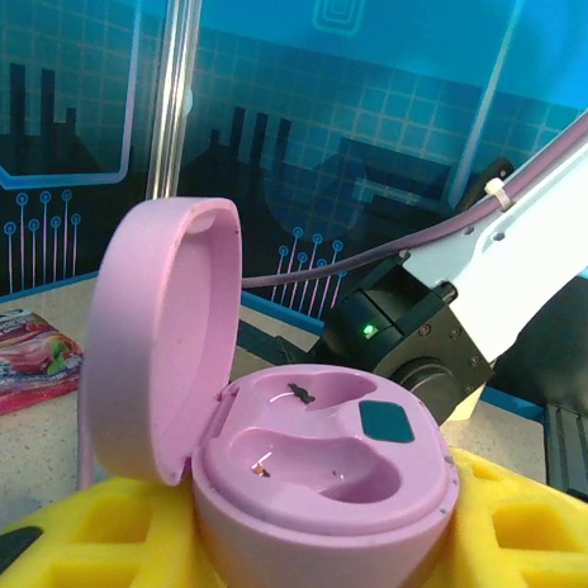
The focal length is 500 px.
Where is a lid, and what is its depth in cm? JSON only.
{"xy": [138, 366], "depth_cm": 6.0}
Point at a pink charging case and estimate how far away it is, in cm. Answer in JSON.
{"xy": [325, 477], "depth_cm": 7.7}
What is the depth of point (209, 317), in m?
0.103
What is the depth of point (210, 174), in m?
0.870
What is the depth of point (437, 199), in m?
0.732
